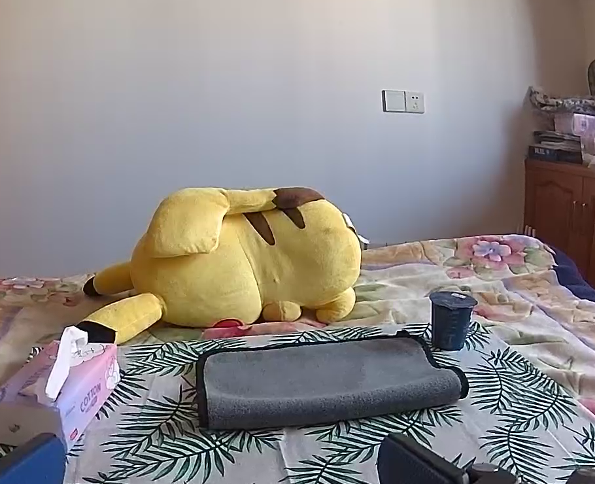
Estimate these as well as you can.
How far does point (437, 169) lie from the point of view of this shot? Measure in cm.
186
Determine whether point (363, 328) is located at a distance greater than 160 centimeters from the camera. Reply YES or NO.
NO
Checking: how far is point (182, 472) from my camera right now? Measure in cm.
37
